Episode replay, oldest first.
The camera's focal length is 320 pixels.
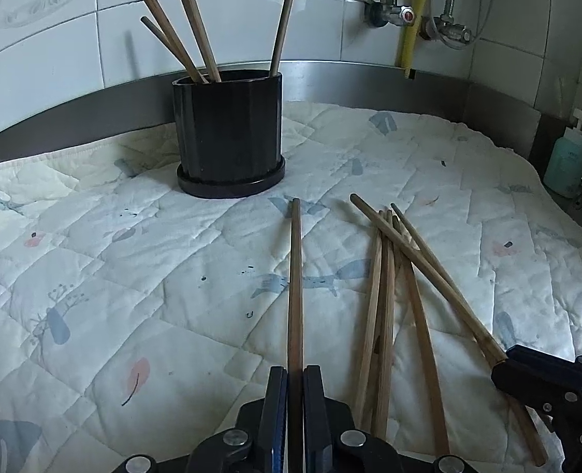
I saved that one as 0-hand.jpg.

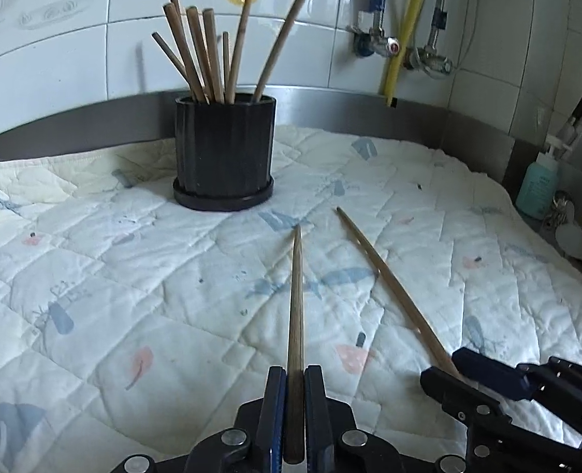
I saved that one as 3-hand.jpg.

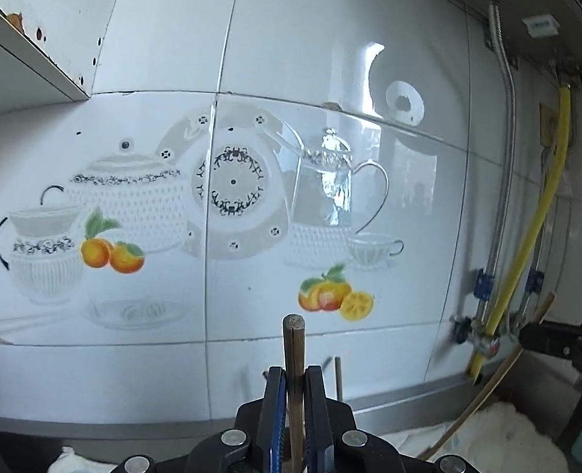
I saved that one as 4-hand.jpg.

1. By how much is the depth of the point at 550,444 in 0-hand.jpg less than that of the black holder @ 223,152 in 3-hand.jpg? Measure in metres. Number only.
0.196
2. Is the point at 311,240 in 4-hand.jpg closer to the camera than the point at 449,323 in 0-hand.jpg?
no
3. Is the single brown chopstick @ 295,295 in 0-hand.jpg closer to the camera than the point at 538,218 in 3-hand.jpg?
yes
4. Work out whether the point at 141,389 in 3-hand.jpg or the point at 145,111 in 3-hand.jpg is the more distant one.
point at 145,111 in 3-hand.jpg
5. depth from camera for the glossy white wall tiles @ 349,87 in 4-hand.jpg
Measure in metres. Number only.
0.322
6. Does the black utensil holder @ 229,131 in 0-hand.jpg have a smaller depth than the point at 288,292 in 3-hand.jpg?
no
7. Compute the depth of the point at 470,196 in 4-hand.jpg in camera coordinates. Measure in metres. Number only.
0.406
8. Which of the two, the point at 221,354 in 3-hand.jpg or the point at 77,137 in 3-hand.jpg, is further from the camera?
point at 77,137 in 3-hand.jpg
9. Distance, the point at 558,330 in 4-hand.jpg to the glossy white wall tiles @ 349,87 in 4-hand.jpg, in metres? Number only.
0.303
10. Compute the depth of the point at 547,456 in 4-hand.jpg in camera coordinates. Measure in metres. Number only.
0.322
